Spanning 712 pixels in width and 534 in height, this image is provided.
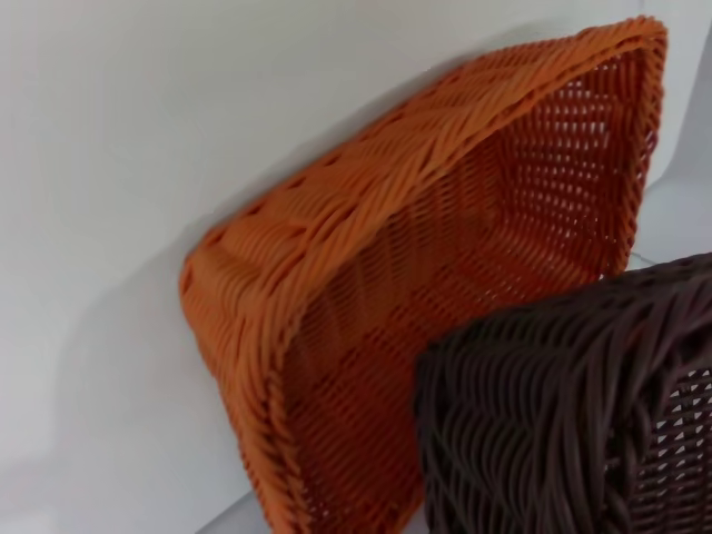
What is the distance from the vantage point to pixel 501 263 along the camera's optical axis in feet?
1.48

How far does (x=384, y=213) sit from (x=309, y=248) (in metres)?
0.03

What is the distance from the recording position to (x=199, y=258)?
0.27 metres

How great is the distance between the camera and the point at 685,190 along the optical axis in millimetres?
740

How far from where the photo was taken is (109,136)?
239 mm

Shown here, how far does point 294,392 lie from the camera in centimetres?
35.8

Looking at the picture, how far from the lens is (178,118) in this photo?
0.26 meters

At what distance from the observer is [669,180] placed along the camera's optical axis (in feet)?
2.46

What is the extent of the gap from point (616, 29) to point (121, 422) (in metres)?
0.29

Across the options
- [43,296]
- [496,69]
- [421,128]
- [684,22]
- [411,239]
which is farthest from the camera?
[684,22]

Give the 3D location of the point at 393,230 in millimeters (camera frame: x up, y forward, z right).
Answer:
(21, 370, 16)

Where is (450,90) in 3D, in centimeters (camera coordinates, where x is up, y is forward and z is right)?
(8.6, 32.6, 4.2)

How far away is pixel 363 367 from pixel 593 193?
0.573 ft

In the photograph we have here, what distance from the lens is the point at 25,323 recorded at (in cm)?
24.4

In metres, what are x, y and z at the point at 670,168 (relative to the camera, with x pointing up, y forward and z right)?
(0.112, 0.757, 0.341)

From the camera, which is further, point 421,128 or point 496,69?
point 496,69

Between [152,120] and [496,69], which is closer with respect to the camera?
[152,120]

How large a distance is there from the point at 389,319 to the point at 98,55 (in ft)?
0.76

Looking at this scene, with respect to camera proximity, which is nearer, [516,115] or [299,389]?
[516,115]

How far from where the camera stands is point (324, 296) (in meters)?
0.34

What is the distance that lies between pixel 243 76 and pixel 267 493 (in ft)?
0.53

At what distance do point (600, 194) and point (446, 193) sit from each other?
9.4cm

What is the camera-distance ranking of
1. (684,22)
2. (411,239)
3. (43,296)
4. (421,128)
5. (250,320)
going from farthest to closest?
1. (684,22)
2. (411,239)
3. (421,128)
4. (43,296)
5. (250,320)
